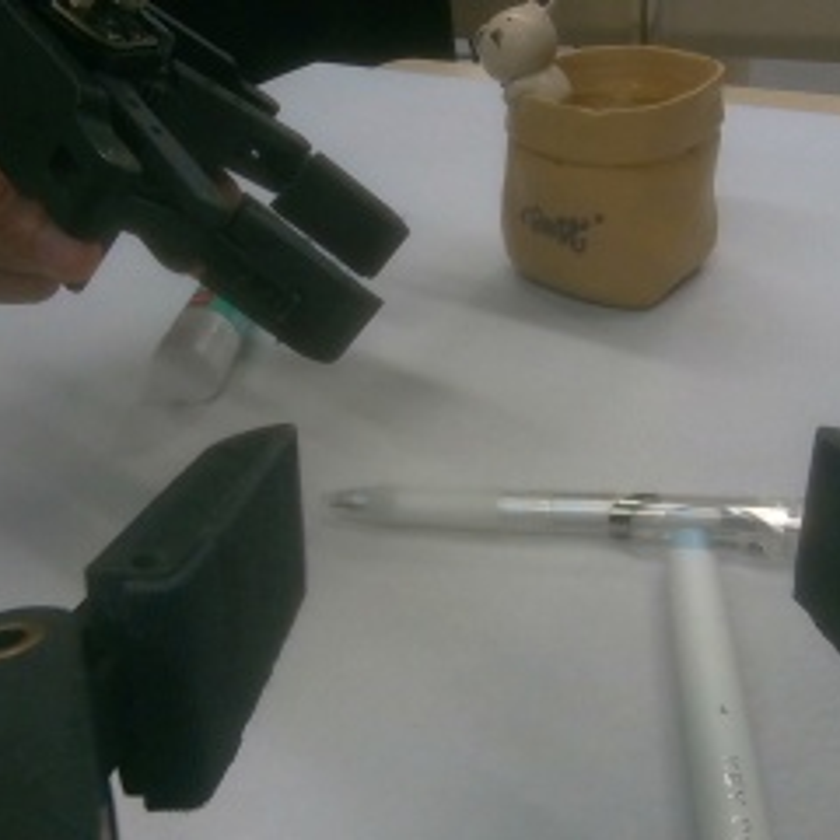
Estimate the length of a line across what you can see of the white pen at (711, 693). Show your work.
Actual span ≈ 1.3 cm
Opposite edges: (678, 699), (740, 688)
Span in pixels = √((740 − 678)² + (699 − 688)²) = 63 px
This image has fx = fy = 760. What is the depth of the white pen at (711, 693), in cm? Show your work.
Distance from the camera = focal length × actual span / span in pixels = 760 × 1.3 / 63 = 15.7 cm
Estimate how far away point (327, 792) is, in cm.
16.2
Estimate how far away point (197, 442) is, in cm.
26.3
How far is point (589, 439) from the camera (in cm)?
24.0
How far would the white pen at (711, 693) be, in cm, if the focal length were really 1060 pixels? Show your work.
Distance from the camera = focal length × actual span / span in pixels = 1060 × 1.3 / 63 = 21.9 cm
